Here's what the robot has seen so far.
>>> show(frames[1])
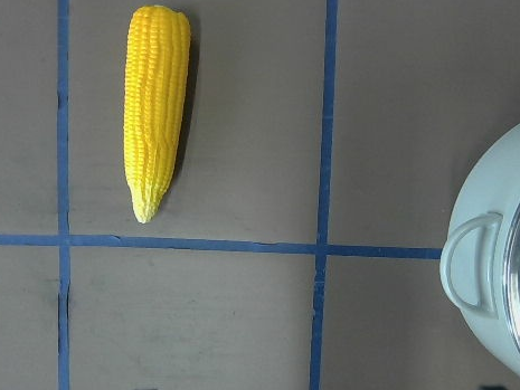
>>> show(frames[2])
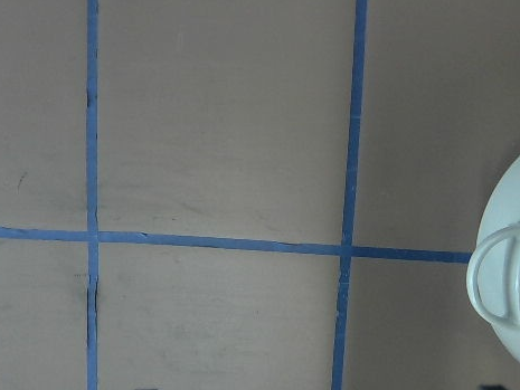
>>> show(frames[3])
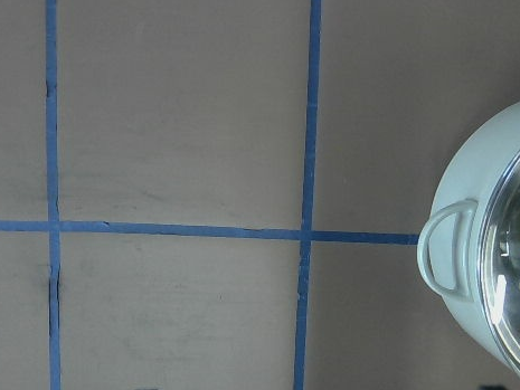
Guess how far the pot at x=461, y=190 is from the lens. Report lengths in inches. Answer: 15.6 inches
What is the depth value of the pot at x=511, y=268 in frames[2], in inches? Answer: 13.6 inches
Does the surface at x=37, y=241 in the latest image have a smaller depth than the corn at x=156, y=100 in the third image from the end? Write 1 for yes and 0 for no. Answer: 0
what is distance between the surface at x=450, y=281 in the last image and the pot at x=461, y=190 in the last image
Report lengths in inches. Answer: 2.8 inches
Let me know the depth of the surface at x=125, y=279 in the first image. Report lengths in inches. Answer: 19.1 inches
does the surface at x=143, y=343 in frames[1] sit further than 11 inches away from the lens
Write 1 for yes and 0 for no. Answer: 1
